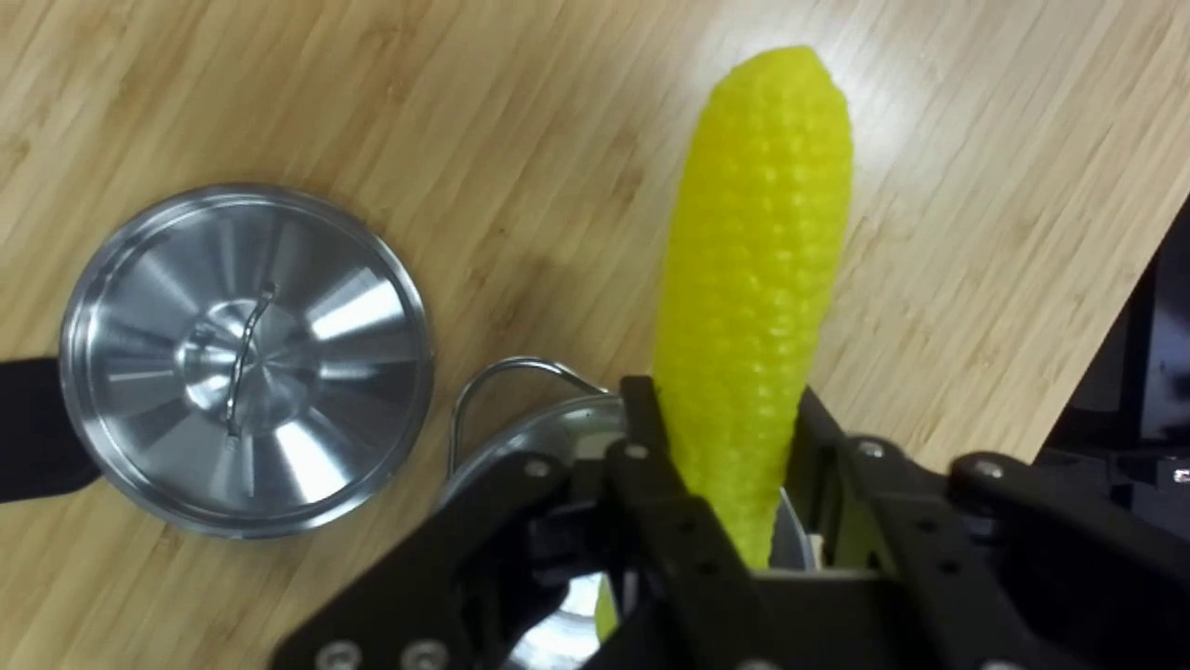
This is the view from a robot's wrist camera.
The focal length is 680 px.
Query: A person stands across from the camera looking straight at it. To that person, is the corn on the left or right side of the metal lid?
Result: left
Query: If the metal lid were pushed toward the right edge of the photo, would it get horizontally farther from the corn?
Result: no
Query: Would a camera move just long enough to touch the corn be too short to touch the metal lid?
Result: yes
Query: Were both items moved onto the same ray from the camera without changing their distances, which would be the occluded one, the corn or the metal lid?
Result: the metal lid
